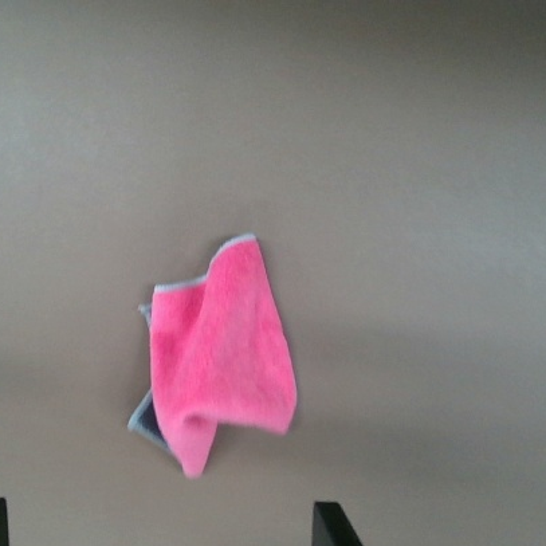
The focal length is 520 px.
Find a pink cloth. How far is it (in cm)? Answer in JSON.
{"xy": [220, 361], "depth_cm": 38.0}
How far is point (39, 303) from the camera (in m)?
0.42
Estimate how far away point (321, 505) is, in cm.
14.4
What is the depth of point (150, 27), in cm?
38.4
